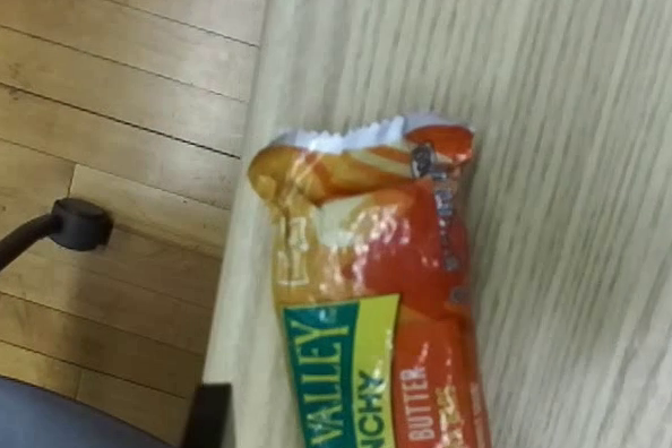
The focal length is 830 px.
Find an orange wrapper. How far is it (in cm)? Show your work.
Pixel: (356, 188)
Edges: (290, 364), (474, 348)
Size in the image = sqrt((474 - 290)^2 + (364 - 348)^2) = 185 px
Actual size ≈ 4.0 cm
Distance from the camera = focal length * actual size / size in the image = 830 * 4.0 / 185 = 17.9 cm
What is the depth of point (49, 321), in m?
0.976
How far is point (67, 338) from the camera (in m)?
0.980
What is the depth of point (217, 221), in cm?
92.3
